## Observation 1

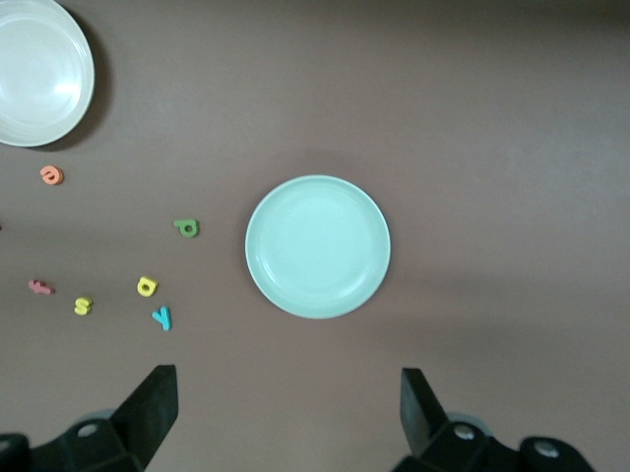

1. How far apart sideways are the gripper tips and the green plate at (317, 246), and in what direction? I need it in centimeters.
1.4 centimetres to the right
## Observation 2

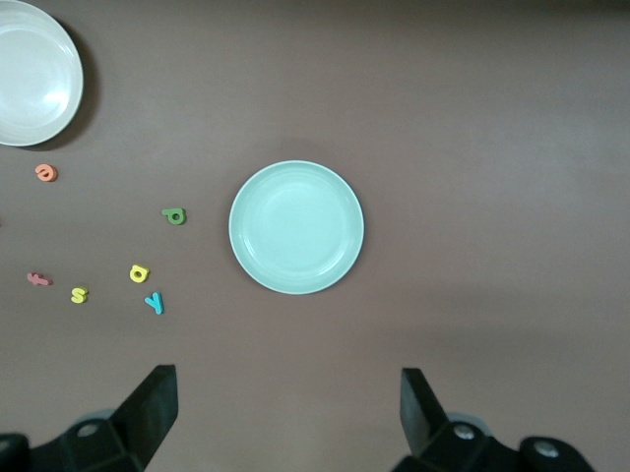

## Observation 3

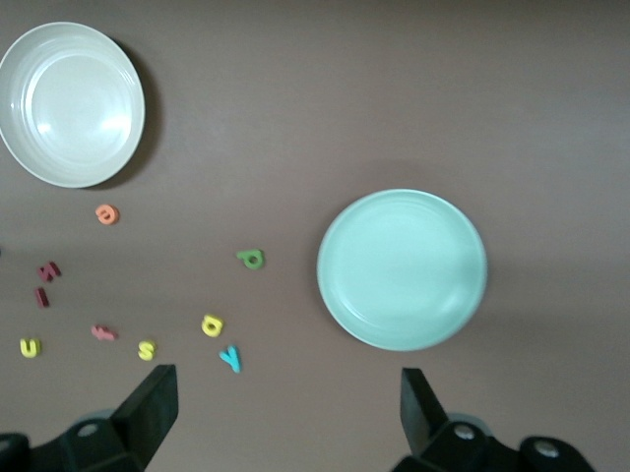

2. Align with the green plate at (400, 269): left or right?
right
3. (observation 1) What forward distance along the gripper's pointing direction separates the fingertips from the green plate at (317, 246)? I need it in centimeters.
38.4 centimetres
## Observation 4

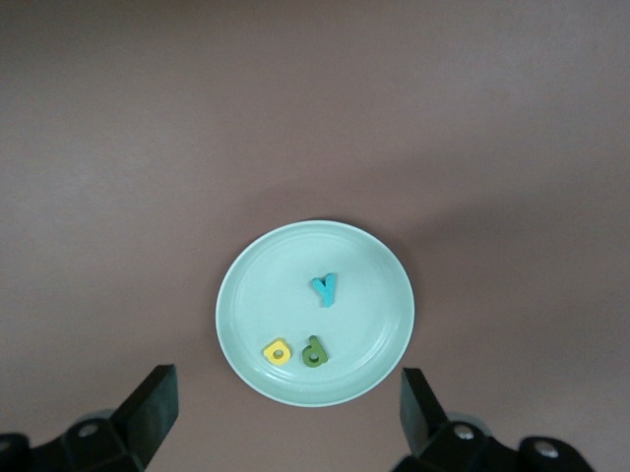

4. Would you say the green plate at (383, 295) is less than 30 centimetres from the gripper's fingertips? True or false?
true
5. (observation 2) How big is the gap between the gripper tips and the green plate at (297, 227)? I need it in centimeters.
42.8 centimetres
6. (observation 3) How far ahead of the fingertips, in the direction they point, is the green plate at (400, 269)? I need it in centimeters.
31.7 centimetres
